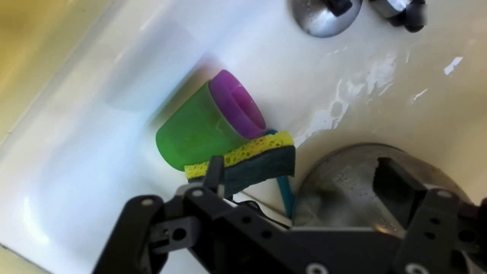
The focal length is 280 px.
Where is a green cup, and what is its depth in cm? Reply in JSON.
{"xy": [198, 135], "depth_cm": 26.8}
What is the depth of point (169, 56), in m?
0.292
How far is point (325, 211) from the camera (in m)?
0.306
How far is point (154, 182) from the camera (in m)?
0.321
